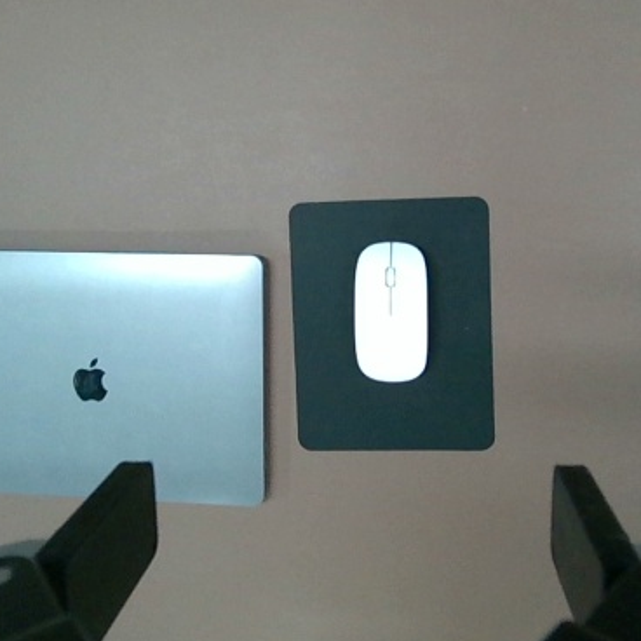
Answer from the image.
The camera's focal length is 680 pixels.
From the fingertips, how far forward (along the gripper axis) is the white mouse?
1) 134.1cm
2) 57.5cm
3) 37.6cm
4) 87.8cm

3

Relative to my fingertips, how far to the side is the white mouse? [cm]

0.7cm right.

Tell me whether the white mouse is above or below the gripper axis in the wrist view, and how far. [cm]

0.4cm up.

